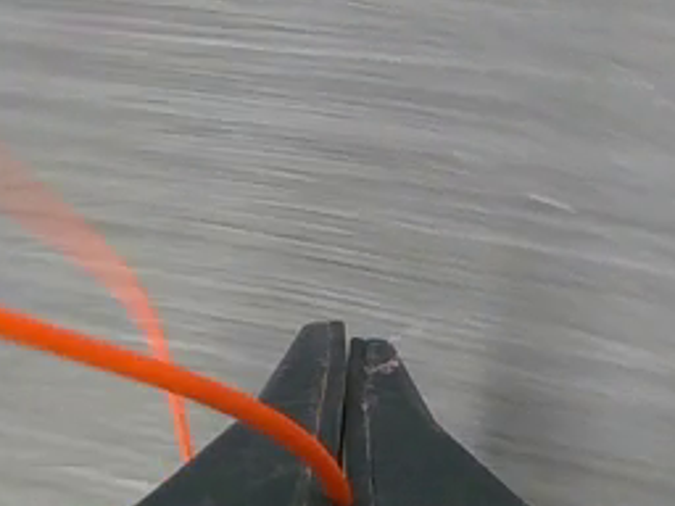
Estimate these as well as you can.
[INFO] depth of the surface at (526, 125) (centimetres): 25.0
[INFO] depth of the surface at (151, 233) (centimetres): 27.2
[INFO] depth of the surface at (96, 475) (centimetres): 25.8
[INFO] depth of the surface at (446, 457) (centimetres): 9.7
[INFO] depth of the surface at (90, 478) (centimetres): 25.8
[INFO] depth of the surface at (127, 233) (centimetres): 27.5
